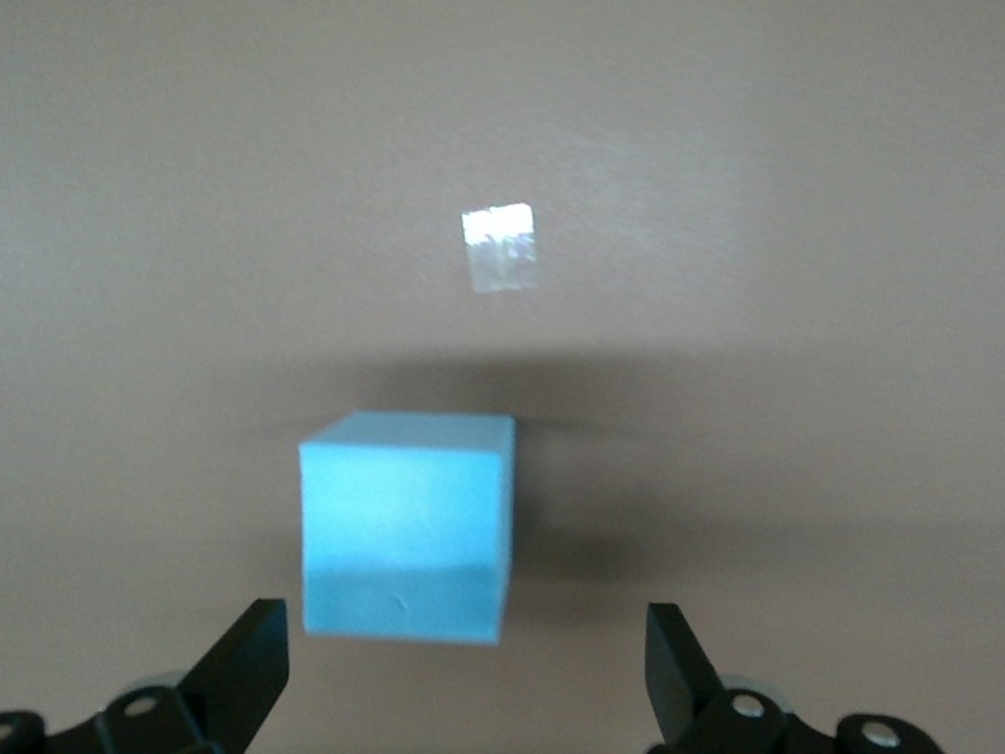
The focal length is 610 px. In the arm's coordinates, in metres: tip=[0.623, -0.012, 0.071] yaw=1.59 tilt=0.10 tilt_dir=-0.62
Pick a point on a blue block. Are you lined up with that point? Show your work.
Blue block: pixel (405, 490)
Going straight down, the gripper lands at: (480, 561)
Gap right in the picture ~ -0.024 m
Gap up in the picture ~ 0.023 m
Picture right, in the arm's axes = (cos(yaw), sin(yaw)) = (cos(1.59), sin(1.59)) = (-0.019, 1.000)
Picture up, in the arm's axes = (-sin(yaw), cos(yaw)) = (-1.000, -0.019)
Move = gap right * picture right + gap up * picture up = -0.024 * (-0.019, 1.000) + 0.023 * (-1.000, -0.019) = (-0.023, -0.024) m
Target = tip + move = (0.623, -0.012) + (-0.023, -0.024) = (0.600, -0.036) m
Length of the move = sqrt((-0.023)**2 + (-0.024)**2) = 0.033 m
Lined up (within 0.02 m)? 0.033 >= 0.02, so no
